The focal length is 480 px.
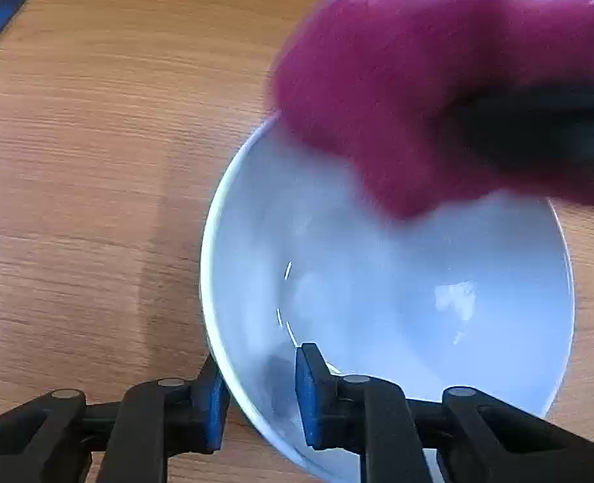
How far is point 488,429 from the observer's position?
0.078 m

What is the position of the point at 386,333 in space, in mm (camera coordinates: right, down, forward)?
(35, 35, 180)

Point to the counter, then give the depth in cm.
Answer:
(23, 228), 17.4 cm

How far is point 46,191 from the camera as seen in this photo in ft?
0.593

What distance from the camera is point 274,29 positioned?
23.3 cm

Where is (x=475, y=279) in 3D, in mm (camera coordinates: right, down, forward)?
(71, 15, 180)

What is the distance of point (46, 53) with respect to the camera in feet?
0.640

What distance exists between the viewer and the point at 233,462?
17.3 centimetres

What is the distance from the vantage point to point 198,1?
0.738 ft

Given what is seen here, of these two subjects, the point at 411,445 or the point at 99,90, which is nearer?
the point at 411,445

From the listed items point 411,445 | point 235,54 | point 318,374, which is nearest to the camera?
point 411,445

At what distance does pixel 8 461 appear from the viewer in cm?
6.1

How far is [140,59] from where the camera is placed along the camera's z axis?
20.9cm

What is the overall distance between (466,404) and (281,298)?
0.088 meters

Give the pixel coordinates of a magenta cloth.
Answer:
[463,67]

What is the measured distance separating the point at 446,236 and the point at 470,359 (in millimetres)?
49

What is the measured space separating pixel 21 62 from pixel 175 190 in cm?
10.2

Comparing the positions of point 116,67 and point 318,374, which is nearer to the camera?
point 318,374
